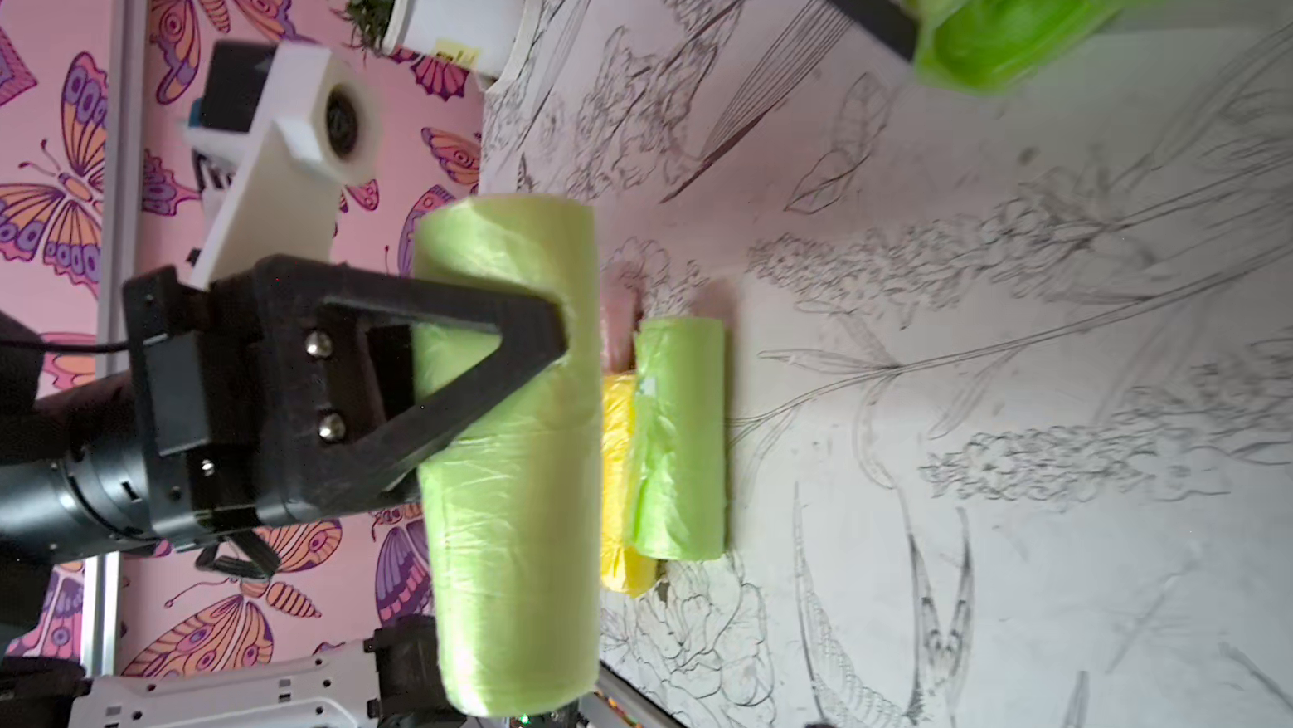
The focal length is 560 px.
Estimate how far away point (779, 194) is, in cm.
31.8
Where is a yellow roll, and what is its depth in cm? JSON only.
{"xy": [627, 567], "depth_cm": 36.5}
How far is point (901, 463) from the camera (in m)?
0.251
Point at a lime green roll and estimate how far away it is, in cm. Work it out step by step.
Position in the image: (511, 487)
Edge pixels: (432, 457), (600, 453)
Apparent span = sqrt((600 - 432)^2 + (457 - 453)^2) = 168 px
Real span ≈ 4.7 cm
Depth = focal length * real span / apparent span = 560 * 4.7 / 168 = 15.7 cm
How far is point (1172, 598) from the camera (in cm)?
17.7
